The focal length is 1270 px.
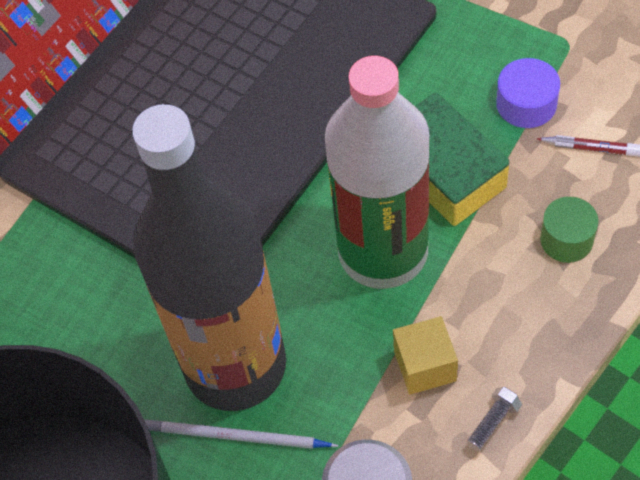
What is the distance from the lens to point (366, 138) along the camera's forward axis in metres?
0.800

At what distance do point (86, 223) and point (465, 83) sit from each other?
0.325 meters

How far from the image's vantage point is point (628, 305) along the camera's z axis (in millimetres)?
929

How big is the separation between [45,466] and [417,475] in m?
0.261

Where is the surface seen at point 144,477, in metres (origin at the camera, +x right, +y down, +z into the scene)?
(-0.122, 0.165, 0.884)

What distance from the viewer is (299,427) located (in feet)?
2.947

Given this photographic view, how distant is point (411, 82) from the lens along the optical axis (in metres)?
1.039

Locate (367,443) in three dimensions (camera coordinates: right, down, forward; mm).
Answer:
(28, 120, 749)

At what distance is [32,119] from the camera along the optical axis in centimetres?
102.3

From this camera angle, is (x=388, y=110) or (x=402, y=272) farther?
(x=402, y=272)

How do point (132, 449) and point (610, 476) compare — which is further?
point (610, 476)

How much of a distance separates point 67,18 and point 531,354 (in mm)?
459

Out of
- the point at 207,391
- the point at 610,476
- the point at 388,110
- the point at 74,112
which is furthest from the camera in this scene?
the point at 610,476

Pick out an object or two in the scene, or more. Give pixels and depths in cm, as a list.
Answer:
- block [425,355]: 88.0 cm
- laptop [197,64]: 104.8 cm

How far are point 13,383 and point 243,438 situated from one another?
16.2 cm

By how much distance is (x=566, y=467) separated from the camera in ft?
5.098

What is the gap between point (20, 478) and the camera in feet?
2.919

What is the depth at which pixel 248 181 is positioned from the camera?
98.9 cm
